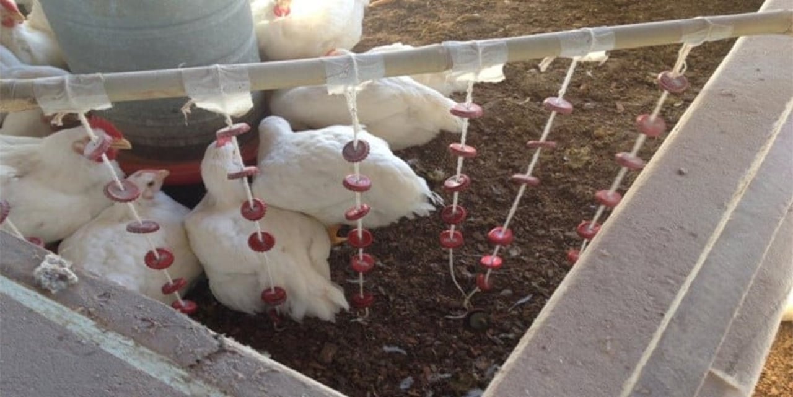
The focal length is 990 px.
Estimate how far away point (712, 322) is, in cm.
124.2
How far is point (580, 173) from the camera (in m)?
1.717
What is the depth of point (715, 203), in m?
1.313
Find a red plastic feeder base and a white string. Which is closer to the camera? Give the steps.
Red plastic feeder base: at (178, 167), depth ≈ 170.6 cm
White string: at (356, 166), depth ≈ 125.6 cm
Compare the depths: 125.6 < 170.6
Closer: white string
